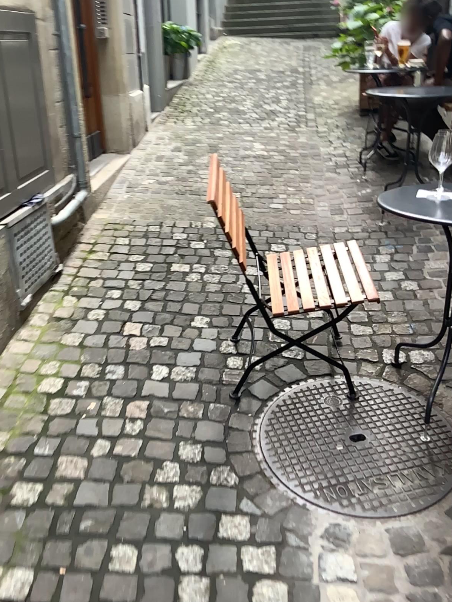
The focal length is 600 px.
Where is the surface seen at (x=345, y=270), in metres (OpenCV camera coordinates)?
(0.45, -0.12, 2.26)

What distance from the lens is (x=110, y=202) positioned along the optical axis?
4097 millimetres

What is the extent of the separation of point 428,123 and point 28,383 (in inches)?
135

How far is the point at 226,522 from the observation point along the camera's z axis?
6.01ft

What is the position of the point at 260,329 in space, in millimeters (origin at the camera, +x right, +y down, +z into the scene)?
(154, 127, 2692)

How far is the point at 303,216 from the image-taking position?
394 cm

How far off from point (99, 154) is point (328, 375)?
10.6 feet

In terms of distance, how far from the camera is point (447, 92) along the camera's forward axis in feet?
13.6

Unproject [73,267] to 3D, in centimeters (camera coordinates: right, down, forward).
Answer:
(-82, -18, 324)

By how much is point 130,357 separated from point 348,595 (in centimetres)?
129

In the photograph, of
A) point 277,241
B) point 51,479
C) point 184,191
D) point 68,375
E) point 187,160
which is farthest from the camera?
point 187,160

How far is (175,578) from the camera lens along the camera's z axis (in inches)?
65.3

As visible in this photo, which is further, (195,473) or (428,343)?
(428,343)

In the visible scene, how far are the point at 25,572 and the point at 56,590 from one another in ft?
0.36

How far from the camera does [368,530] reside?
5.93 feet

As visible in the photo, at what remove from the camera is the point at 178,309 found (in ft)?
9.43

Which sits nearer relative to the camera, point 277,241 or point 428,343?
point 428,343

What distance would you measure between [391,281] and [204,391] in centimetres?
123

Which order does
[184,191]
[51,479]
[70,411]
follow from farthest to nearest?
[184,191] > [70,411] > [51,479]

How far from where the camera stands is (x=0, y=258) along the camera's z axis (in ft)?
8.14

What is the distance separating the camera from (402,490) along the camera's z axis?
6.36 feet

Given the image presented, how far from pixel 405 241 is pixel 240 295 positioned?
113cm
